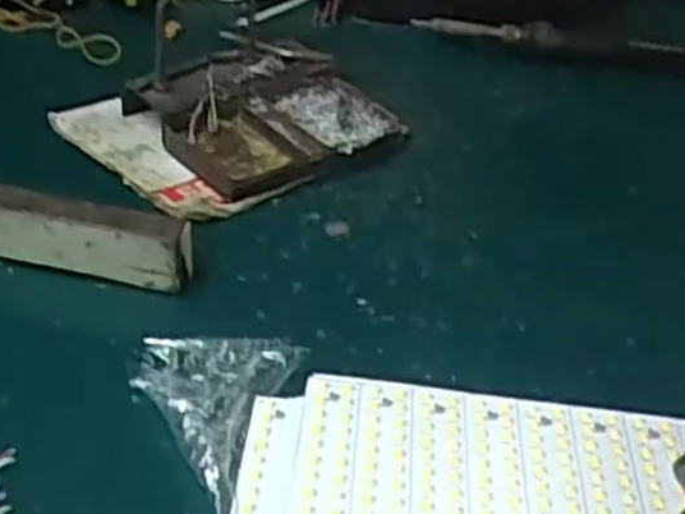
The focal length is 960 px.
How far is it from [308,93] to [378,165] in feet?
0.219

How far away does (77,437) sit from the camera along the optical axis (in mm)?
332

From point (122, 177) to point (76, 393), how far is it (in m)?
0.142

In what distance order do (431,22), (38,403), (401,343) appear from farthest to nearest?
(431,22) > (401,343) > (38,403)

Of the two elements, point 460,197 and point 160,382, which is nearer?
point 160,382

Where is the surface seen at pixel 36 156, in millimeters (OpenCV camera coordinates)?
(-151, -50, 468)

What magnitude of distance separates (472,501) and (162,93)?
281mm

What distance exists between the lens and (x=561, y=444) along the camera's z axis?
0.321 metres

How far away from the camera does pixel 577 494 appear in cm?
30.5

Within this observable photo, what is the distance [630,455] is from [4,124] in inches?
13.13

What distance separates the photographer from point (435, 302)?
40.9 cm

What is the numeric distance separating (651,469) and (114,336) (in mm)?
199

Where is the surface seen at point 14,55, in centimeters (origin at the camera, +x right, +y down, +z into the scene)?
(-18.8, -11.6, 54.3)

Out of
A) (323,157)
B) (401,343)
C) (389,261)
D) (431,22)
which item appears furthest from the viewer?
(431,22)

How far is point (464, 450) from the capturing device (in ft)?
1.035

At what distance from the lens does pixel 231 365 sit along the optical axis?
1.181 ft

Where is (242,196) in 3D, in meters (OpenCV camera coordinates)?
(-0.047, -0.028, 0.447)

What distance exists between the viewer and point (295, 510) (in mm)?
290

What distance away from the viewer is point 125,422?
0.340 m

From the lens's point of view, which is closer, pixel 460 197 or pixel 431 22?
pixel 460 197

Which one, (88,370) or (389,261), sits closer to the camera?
(88,370)

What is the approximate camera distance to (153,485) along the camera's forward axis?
1.039 feet

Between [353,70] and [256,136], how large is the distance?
0.103m
